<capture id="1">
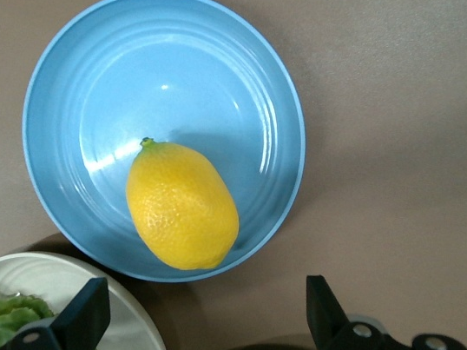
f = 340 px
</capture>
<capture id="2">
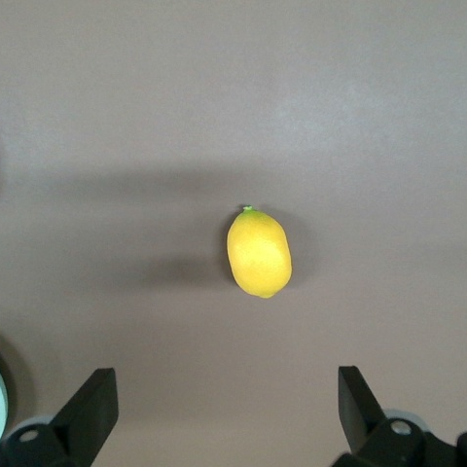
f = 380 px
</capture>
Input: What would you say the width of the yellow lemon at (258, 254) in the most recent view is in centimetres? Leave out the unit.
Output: 5.9
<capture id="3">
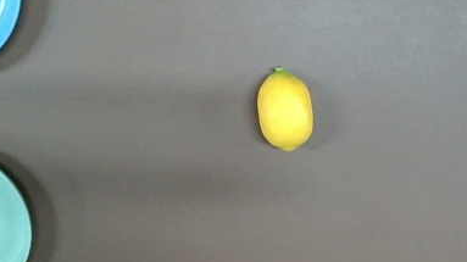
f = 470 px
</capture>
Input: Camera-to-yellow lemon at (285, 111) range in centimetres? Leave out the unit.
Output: 49.7
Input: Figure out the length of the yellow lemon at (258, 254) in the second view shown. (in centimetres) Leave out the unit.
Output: 9.2
